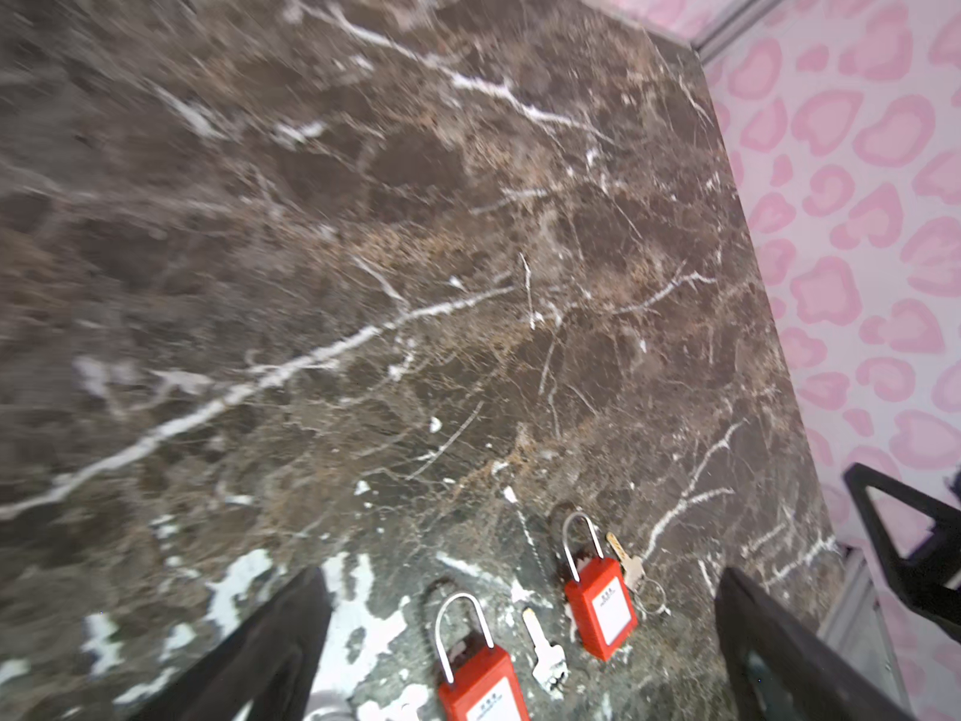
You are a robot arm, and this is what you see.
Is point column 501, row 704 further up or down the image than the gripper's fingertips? down
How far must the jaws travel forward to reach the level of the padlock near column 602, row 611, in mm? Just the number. 109
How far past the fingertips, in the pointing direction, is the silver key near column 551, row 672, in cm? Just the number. 8.9
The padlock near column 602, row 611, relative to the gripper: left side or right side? right
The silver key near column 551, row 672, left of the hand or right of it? right
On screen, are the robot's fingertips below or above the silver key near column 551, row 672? above
